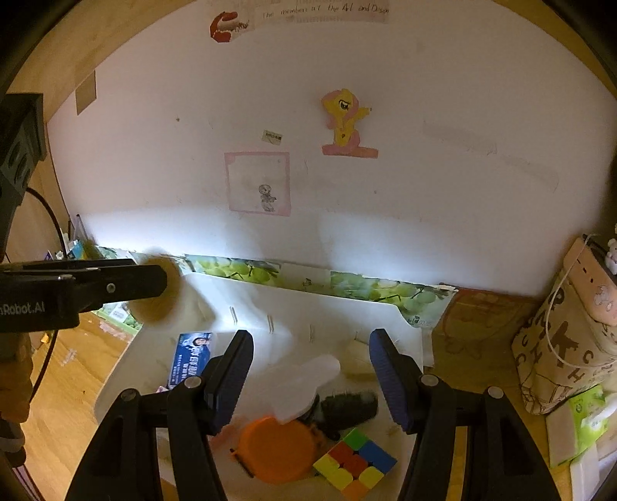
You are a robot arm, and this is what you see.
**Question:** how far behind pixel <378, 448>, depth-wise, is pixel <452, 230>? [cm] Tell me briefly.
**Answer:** 5.0 centimeters farther.

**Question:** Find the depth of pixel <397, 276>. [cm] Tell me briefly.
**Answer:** Around 26.2 centimeters.

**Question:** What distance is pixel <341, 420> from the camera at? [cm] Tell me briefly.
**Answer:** Roughly 20.4 centimeters from the viewpoint.

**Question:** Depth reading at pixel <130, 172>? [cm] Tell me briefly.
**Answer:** Pixel <130, 172> sits about 24.2 centimeters away.

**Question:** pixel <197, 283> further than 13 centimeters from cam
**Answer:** yes

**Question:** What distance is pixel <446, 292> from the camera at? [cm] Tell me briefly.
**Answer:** 25.3 centimeters from the camera.

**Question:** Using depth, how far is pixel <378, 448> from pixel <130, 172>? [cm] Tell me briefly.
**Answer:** Roughly 44.0 centimeters.

